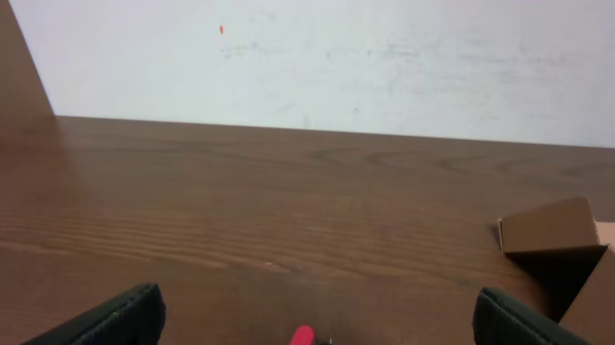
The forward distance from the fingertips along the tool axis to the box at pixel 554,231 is 0.165 m.
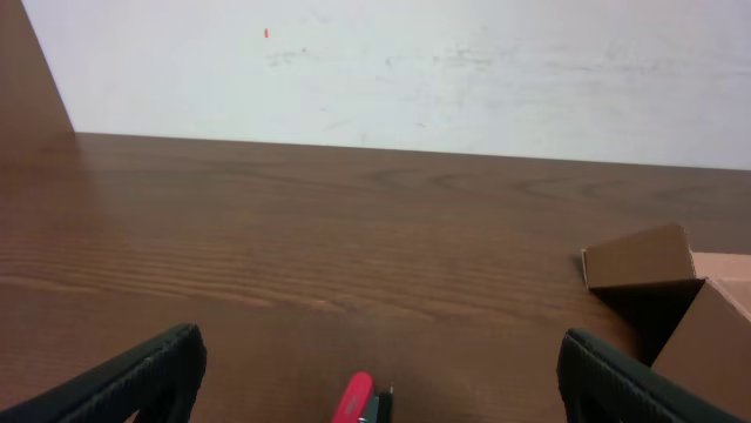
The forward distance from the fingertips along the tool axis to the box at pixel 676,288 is 0.147 m.
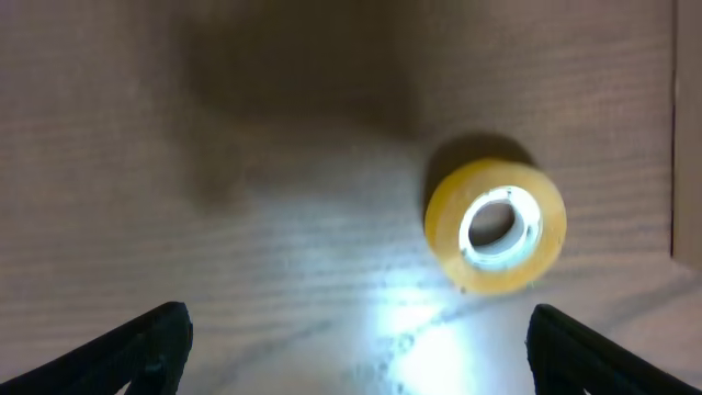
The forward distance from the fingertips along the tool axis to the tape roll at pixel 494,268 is 0.055 m.
